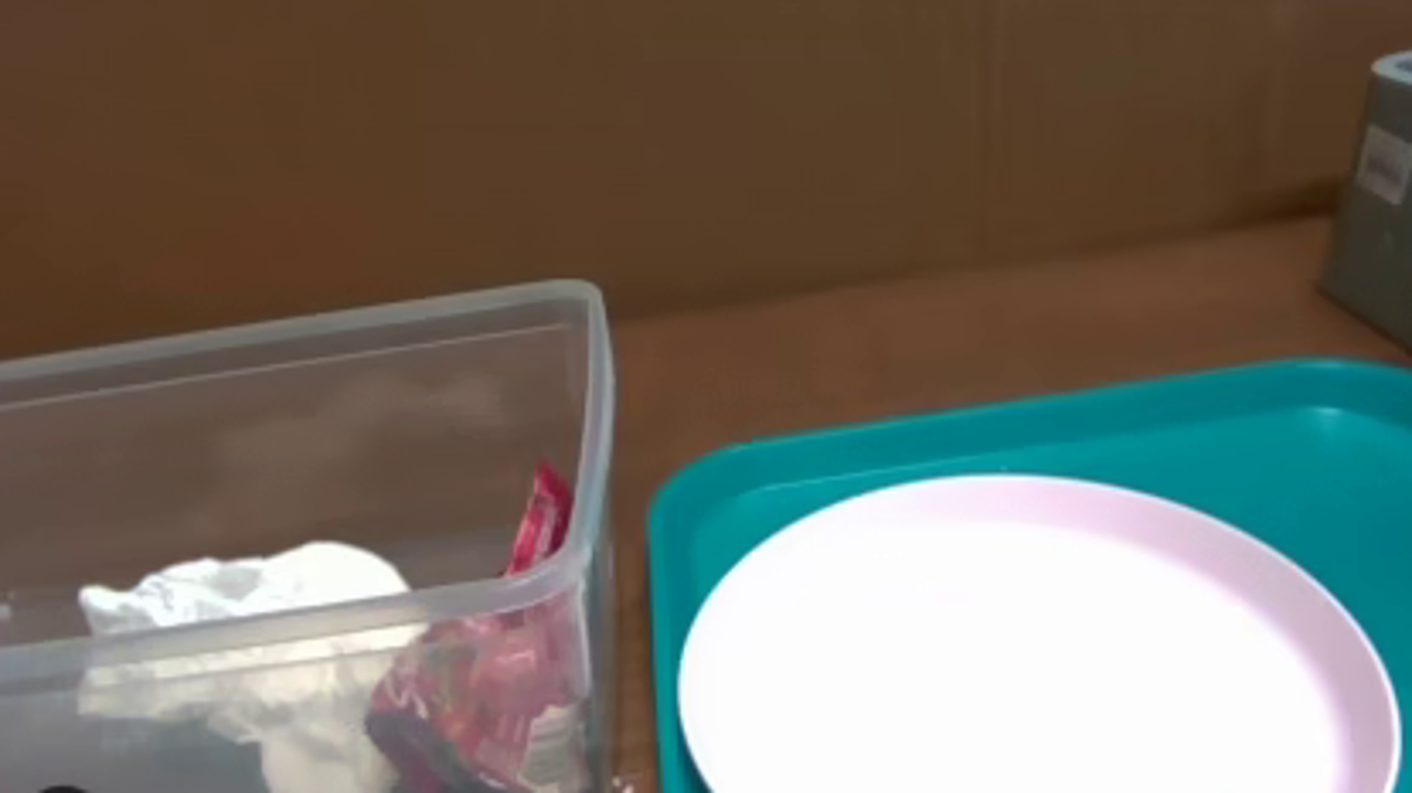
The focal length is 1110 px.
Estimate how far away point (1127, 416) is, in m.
0.434
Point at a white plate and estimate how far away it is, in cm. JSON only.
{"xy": [1019, 661], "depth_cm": 33.1}
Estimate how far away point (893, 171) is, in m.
0.579
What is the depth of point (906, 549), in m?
0.376
